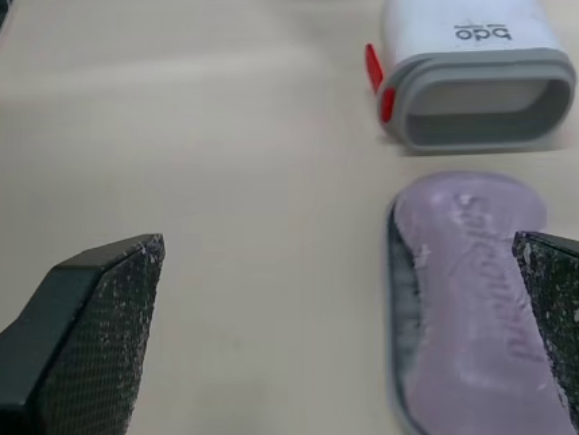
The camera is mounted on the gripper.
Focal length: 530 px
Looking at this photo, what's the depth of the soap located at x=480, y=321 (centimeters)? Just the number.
14.2
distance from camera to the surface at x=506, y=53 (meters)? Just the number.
0.196
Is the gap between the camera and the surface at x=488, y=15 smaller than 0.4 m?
Yes.
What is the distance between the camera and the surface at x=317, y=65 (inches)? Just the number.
10.2
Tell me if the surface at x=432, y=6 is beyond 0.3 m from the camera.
No.
